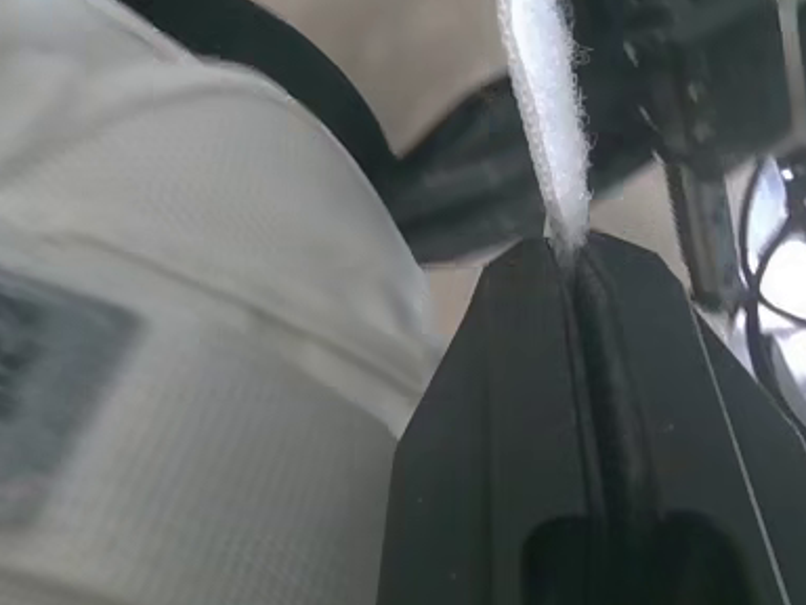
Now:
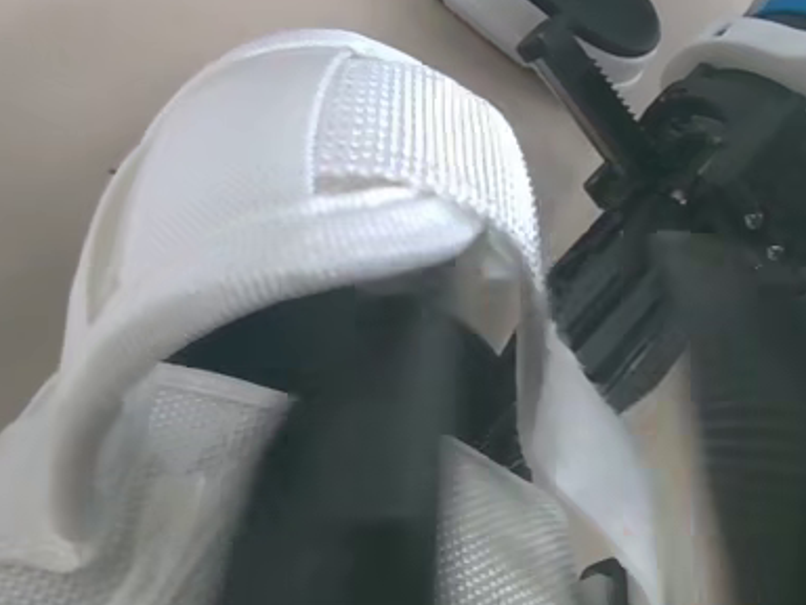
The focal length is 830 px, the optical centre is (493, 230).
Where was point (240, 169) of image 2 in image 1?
out of view
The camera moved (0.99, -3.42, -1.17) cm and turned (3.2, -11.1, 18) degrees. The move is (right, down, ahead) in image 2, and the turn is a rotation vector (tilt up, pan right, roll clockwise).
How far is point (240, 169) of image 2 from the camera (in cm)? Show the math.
In image 1: out of view, so can't triangulate
Depth ~ 8.4 cm
